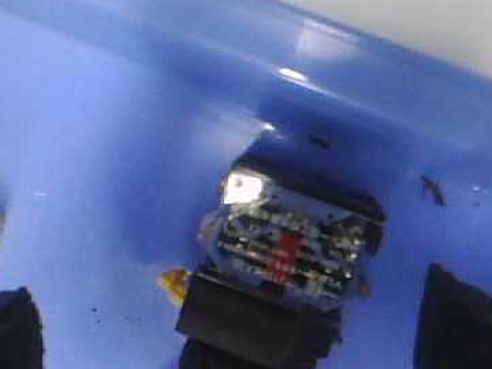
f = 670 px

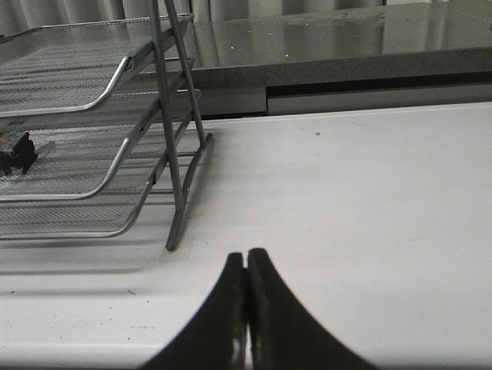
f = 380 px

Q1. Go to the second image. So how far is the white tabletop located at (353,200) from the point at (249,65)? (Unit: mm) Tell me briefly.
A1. It's about 318 millimetres.

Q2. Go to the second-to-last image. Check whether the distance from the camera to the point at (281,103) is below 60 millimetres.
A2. no

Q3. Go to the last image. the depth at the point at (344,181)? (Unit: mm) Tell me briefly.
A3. I'd say 479 millimetres.

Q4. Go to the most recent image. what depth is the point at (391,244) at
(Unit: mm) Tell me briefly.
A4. 374 millimetres or so.

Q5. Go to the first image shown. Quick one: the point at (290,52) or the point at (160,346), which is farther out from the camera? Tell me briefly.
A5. That's the point at (160,346).

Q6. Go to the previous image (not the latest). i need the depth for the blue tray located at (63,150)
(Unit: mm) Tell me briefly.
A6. Approximately 171 millimetres.

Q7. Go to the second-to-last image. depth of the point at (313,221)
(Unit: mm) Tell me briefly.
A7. Depth: 137 millimetres.

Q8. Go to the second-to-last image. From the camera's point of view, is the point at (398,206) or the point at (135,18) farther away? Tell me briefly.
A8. The point at (398,206) is further.

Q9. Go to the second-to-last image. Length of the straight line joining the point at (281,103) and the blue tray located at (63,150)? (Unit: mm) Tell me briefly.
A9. Around 59 millimetres, point to point.

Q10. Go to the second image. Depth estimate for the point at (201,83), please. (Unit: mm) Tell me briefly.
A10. Estimated at 664 millimetres.

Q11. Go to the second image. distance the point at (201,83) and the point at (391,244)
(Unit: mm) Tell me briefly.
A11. Around 430 millimetres, point to point.

